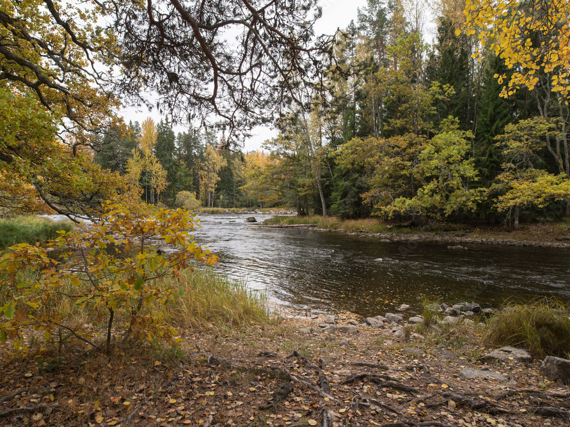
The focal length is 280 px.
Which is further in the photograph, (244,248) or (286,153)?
(286,153)

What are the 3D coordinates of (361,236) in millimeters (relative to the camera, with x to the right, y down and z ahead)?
(5239, 1606, 19026)

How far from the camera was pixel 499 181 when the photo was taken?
1747 cm

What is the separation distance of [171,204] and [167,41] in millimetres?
45611

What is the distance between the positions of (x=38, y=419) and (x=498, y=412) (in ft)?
10.8

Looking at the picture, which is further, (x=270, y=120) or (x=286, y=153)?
(x=286, y=153)

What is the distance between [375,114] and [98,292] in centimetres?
2587

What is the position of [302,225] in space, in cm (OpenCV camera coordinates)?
(164, 119, 2628)

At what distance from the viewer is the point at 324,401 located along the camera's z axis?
2256 mm

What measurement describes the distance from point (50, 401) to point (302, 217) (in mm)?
26948

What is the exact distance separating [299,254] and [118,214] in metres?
11.1

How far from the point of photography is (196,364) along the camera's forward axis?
2.67 m

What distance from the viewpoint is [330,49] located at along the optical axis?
3.92 m

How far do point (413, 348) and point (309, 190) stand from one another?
2526cm

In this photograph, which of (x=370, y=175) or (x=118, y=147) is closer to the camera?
(x=370, y=175)

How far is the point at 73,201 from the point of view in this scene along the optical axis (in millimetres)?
4987

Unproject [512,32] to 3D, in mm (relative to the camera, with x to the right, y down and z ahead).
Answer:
(3221, -2557, 3931)

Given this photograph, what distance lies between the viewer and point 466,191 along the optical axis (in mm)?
16065

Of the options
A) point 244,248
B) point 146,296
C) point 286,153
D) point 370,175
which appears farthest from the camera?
point 286,153

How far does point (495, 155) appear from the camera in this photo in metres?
18.6

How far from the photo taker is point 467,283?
27.9ft

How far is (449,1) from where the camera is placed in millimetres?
18145

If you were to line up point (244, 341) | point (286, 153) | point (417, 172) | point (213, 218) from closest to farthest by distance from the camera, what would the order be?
1. point (244, 341)
2. point (417, 172)
3. point (286, 153)
4. point (213, 218)
